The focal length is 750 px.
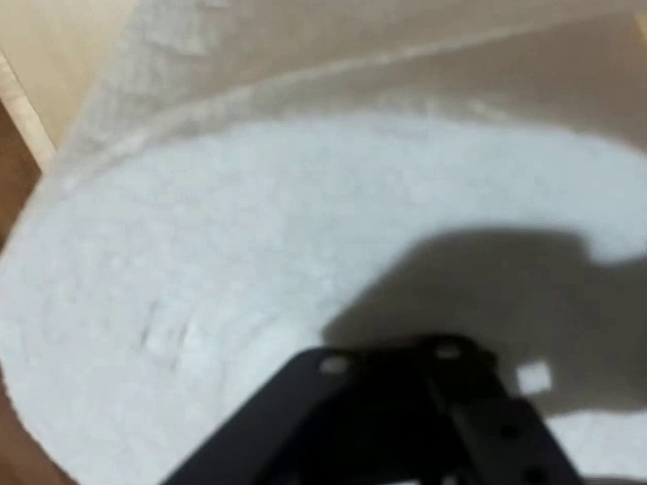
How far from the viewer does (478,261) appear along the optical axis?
0.12m

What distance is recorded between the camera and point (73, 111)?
0.46 m

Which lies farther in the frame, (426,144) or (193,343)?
(193,343)

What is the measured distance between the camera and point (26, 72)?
1.485ft

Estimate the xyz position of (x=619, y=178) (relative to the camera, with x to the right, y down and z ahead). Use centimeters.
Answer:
(4.4, -1.0, 10.7)

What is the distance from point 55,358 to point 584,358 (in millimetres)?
92

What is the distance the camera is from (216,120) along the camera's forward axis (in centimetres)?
11.0

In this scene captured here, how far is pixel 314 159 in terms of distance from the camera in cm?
11.1

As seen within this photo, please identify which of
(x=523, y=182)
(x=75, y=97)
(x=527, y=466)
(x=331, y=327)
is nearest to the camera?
(x=527, y=466)

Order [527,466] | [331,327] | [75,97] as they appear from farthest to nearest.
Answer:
[75,97]
[331,327]
[527,466]

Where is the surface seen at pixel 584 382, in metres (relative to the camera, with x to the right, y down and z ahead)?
(0.047, 0.026, 0.132)

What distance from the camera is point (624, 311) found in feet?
0.40

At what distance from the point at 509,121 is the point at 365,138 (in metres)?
0.02

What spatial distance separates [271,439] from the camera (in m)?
0.10

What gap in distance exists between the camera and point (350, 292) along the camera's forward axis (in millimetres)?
125

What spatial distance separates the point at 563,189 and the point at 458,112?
0.02 meters

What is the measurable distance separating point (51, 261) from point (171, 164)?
2.7 centimetres

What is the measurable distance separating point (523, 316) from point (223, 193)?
53 mm

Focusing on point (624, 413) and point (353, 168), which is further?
point (624, 413)

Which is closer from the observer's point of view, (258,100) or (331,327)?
(258,100)

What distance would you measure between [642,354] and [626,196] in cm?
3.4

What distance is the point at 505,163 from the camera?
0.355ft

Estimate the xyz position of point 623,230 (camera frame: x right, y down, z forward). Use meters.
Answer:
(0.047, -0.002, 0.112)
